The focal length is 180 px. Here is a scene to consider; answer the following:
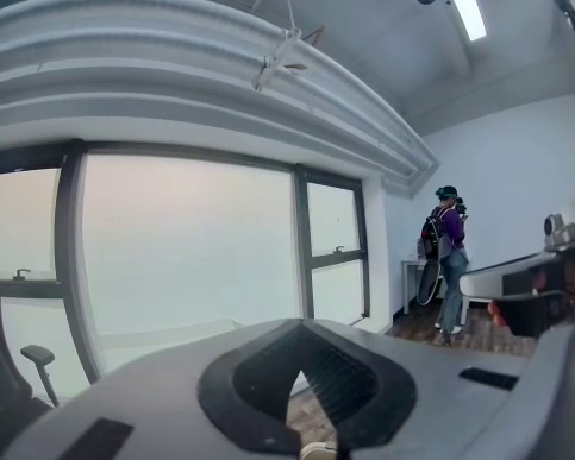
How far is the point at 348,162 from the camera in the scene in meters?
1.568

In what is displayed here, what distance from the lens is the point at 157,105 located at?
2.476ft

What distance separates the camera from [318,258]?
1646mm

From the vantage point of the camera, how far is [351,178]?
2.002 metres

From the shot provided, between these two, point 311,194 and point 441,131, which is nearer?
point 311,194

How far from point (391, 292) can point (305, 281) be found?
3.645 feet

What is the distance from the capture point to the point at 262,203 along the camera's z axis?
4.739ft

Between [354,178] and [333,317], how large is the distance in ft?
5.309

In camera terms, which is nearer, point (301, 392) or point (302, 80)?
point (302, 80)

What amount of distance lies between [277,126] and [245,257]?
0.995 m

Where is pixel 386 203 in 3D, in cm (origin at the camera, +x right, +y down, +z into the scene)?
(115.5, -30.8, 191.1)

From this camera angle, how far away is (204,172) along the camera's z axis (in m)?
1.210

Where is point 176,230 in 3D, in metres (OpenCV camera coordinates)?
(-0.733, 0.001, 1.088)

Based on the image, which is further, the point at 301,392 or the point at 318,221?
the point at 318,221

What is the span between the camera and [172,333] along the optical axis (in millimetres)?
992

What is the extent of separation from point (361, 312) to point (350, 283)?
0.459m

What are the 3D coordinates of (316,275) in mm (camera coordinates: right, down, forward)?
(271, 434, 1663)

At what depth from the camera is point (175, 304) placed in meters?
1.036

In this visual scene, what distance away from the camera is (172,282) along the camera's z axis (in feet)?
3.420

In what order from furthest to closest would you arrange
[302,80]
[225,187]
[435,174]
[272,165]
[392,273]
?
[435,174] → [392,273] → [272,165] → [225,187] → [302,80]

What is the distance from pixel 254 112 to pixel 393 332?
2.470m

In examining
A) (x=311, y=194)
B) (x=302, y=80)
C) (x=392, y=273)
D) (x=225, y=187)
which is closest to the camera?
(x=302, y=80)

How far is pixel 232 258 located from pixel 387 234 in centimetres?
162.6
